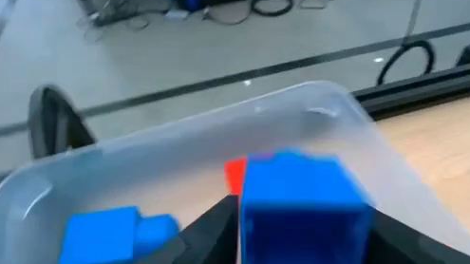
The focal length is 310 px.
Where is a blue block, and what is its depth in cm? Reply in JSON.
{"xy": [158, 228], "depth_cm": 15.2}
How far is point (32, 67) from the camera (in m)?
1.802
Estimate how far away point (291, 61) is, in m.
1.696
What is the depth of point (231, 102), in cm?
152.6
